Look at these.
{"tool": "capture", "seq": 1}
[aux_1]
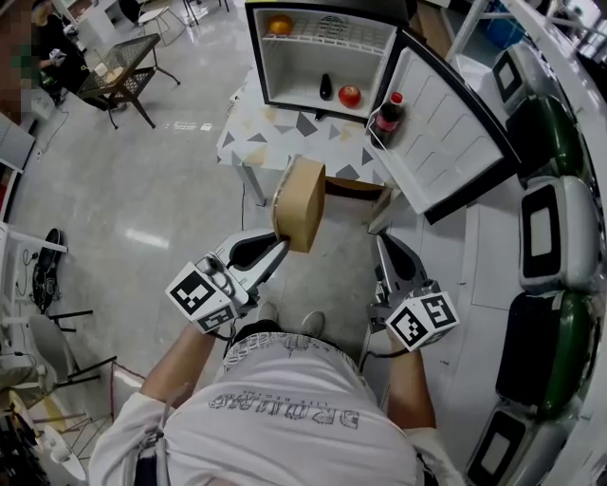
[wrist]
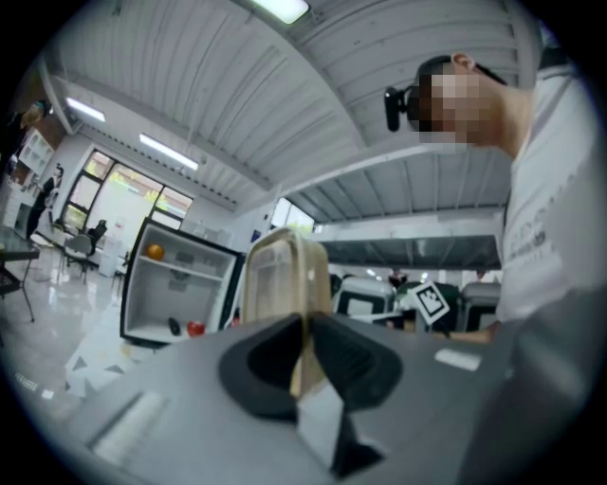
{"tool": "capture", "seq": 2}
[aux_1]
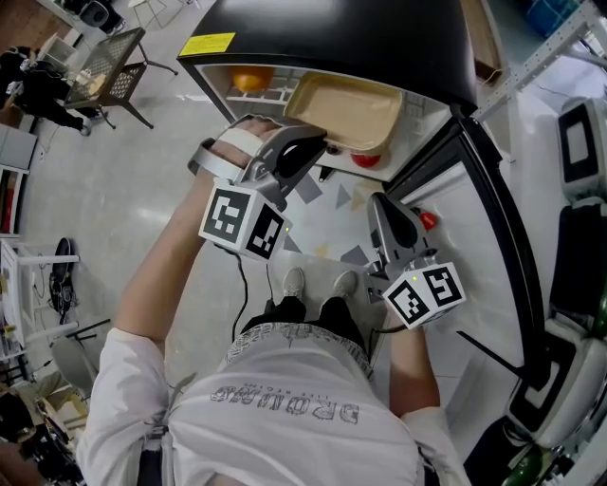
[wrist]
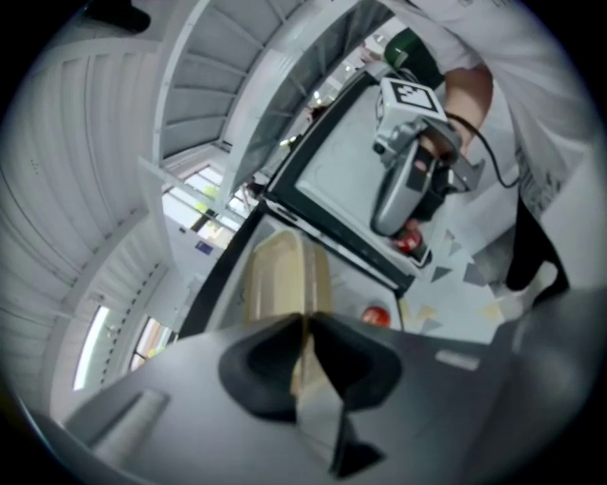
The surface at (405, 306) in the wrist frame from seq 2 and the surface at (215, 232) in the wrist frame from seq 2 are 440.6 cm apart.
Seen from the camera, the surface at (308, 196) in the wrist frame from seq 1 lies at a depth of 115.2 cm.
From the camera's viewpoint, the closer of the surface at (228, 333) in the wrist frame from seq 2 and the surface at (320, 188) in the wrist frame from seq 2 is the surface at (228, 333) in the wrist frame from seq 2.
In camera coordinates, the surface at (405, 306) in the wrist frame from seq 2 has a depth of 36.0 cm.
